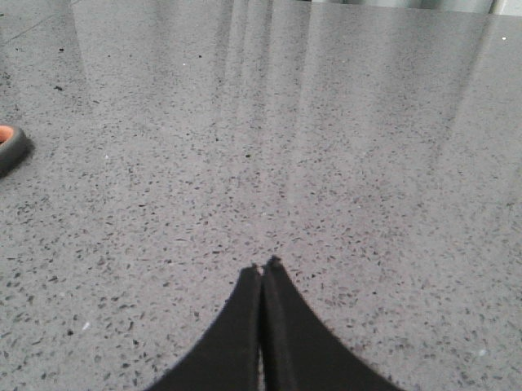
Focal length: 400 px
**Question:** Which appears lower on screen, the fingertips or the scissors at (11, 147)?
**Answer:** the fingertips

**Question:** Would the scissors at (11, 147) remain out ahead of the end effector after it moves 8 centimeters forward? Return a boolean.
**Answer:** true

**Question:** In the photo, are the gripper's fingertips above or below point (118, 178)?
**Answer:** below

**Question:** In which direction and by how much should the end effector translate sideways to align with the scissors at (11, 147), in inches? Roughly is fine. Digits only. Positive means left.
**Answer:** 6

